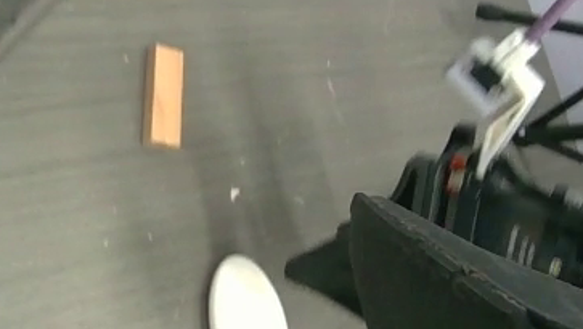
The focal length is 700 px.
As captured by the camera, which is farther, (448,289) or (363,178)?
(363,178)

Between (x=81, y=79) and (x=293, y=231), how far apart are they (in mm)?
207

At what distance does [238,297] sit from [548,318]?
41.7 cm

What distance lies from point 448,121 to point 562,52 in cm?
26.0

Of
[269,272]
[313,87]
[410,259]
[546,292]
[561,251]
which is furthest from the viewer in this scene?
[313,87]

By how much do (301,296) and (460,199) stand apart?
0.200m

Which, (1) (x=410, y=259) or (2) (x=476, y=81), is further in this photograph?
(2) (x=476, y=81)

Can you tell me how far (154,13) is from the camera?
20.42 inches

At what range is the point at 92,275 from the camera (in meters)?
0.441

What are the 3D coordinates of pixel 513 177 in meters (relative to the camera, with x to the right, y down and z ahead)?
(0.121, 0.006, 0.423)

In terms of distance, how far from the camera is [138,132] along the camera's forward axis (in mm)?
487

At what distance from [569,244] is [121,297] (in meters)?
0.263

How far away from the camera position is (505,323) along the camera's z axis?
0.091m

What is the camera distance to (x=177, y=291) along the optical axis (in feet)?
1.576

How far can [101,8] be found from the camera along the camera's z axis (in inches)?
19.22

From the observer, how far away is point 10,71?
0.431 m

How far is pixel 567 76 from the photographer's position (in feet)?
2.968

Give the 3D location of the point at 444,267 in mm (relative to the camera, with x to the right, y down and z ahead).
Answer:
(21, 15, 108)

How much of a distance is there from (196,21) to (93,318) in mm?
245

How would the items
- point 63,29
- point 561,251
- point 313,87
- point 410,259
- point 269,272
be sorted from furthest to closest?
point 313,87 > point 269,272 > point 63,29 > point 561,251 > point 410,259

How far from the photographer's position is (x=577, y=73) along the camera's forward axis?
2.948 ft

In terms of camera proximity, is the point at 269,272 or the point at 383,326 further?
the point at 269,272

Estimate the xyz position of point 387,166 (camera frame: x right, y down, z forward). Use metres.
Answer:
(0.082, 0.000, 0.655)
